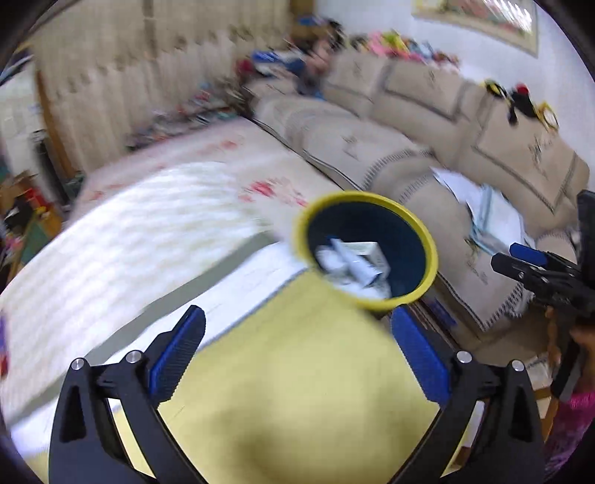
In camera coordinates, the yellow tablecloth at pixel column 298, row 372 has a depth of 16.9 centimeters.
Measured from the camera, the closer of pixel column 366, row 211 and pixel column 398, row 401 is pixel column 398, row 401.
Pixel column 441, row 293 appears at a camera distance of 77.8 centimeters.
Of pixel column 418, row 349 and pixel column 365, row 123, the more distant from the viewpoint is pixel column 365, row 123.
Measured from the camera, the closer of pixel column 309, row 186 and pixel column 321, row 415 is pixel column 321, row 415.
